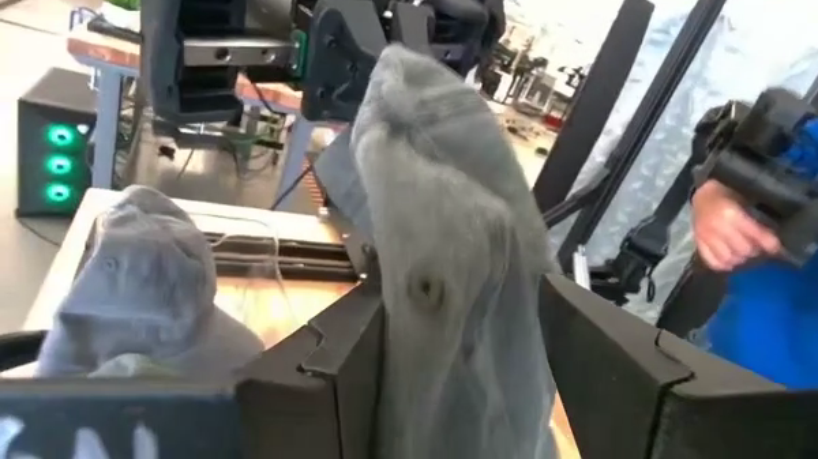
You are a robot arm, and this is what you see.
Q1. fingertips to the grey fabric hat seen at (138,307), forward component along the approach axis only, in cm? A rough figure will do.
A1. 17

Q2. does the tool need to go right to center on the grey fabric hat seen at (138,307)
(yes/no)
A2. No.

